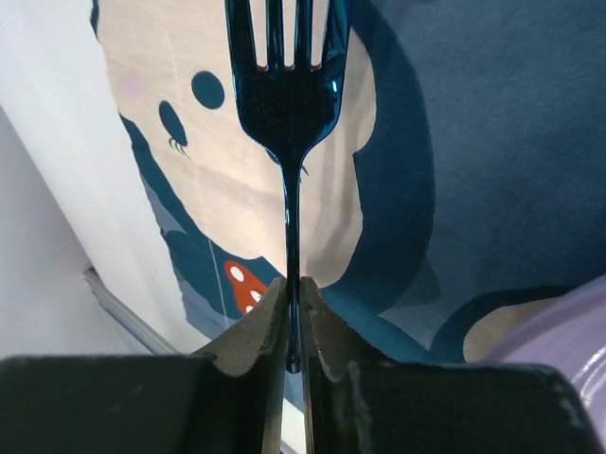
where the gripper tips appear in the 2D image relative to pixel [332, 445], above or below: above
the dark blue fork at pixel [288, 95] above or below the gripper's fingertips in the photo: above
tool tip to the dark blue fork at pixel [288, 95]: 3 inches
